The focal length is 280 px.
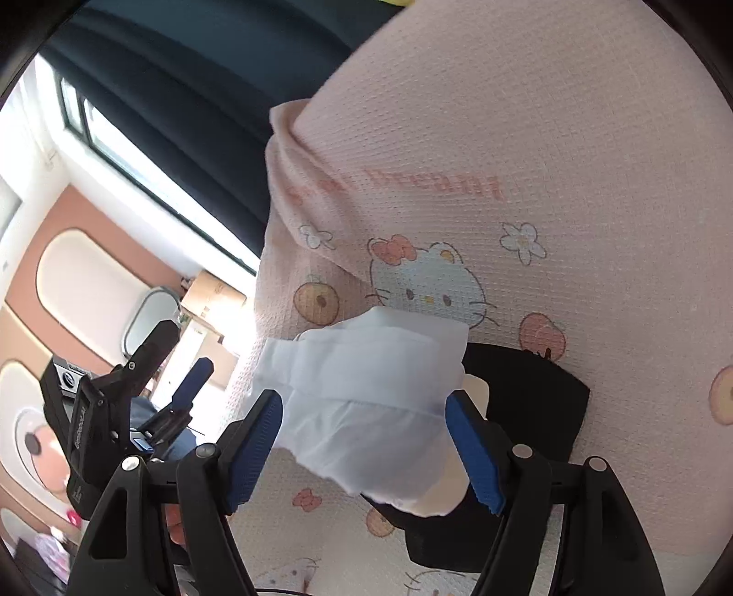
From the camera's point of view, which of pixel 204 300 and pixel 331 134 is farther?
pixel 204 300

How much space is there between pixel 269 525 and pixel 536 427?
1.186 feet

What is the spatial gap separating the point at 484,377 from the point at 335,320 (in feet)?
0.66

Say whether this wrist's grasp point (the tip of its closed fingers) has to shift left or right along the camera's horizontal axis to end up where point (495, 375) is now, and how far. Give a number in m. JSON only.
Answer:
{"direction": "right", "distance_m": 0.105}

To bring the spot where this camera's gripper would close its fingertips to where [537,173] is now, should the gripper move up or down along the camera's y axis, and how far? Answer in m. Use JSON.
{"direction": "up", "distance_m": 0.168}

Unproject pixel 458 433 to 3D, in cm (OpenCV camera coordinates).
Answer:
(3.6, 4.5, 9.8)

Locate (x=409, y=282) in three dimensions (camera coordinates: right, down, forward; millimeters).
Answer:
(58, -46, 379)

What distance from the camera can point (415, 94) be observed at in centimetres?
20.7

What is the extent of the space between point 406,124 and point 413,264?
0.600 ft

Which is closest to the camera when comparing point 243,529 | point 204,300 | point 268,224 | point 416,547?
point 416,547

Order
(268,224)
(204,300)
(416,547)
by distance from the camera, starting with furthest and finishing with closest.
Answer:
(204,300) → (268,224) → (416,547)

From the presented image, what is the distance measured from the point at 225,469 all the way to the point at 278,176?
39.7cm

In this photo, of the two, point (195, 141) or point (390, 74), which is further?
point (195, 141)

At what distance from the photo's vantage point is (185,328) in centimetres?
146.6

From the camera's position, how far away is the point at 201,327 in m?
1.50

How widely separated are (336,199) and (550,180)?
0.27 metres

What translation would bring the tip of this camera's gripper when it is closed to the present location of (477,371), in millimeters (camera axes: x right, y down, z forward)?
(91, 9, 90)

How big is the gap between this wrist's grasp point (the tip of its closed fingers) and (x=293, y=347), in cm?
8.8

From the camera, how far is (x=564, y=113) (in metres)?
0.14

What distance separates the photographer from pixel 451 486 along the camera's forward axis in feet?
0.49

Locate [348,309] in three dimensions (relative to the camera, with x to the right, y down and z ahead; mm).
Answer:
(-23, -9, 366)

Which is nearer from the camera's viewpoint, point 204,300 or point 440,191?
point 440,191

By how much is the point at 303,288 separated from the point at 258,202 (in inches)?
6.86

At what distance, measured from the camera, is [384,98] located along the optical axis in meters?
0.23

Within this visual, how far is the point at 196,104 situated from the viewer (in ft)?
0.95

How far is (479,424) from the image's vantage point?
89 millimetres

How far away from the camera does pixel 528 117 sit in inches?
6.47
